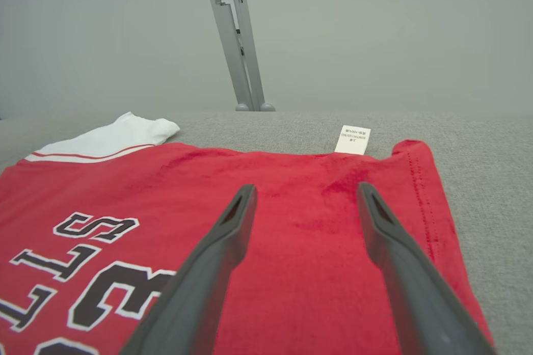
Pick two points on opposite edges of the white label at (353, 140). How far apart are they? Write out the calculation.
Actual span ≈ 2.7 cm
Opposite edges: (338, 138), (368, 143)
Span in pixels = √((368 - 338)² + (143 - 138)²) = 30 px
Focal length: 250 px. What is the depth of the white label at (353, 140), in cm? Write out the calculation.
Depth = focal length × actual span / span in pixels = 250 × 2.7 / 30 = 22.5 cm
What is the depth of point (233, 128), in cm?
30.9
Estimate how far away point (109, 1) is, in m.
0.567
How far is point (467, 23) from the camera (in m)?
0.473
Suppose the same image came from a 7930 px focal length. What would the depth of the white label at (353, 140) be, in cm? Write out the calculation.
Depth = focal length × actual span / span in pixels = 7930 × 2.7 / 30 = 713.7 cm
